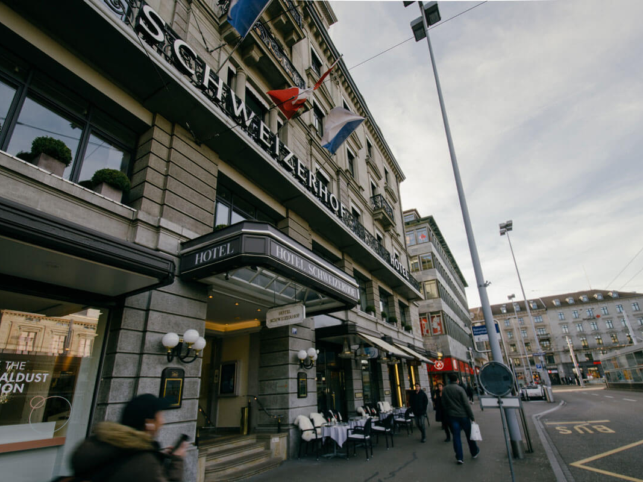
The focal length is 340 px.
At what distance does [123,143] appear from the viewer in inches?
310

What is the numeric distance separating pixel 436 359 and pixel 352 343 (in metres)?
18.4

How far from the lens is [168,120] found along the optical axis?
8439 millimetres

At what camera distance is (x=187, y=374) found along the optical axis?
23.6 feet

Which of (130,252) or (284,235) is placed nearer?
(130,252)

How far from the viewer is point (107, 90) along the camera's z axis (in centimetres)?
727

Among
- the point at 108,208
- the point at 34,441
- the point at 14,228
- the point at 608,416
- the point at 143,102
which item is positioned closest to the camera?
the point at 14,228

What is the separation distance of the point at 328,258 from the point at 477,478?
10151 mm

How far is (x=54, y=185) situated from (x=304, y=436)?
8867 millimetres

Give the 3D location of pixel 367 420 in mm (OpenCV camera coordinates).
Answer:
(1320, 5128, 9778)

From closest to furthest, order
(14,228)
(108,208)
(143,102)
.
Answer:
(14,228) → (108,208) → (143,102)

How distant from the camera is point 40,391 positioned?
5.44 m

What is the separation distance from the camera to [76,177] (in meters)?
6.63

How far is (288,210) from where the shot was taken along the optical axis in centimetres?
1285

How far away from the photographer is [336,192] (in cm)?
1830

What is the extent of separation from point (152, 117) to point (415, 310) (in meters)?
23.4

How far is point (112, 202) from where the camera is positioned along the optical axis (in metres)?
6.75

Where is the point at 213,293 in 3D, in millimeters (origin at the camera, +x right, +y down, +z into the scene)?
(-2832, 1384, 8790)

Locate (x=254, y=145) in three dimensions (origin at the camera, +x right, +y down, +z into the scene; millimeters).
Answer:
(-1970, -2782, 9814)

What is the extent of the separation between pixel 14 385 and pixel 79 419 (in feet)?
4.24

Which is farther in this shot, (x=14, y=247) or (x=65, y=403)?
(x=65, y=403)

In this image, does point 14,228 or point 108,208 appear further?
point 108,208

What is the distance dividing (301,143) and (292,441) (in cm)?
1171
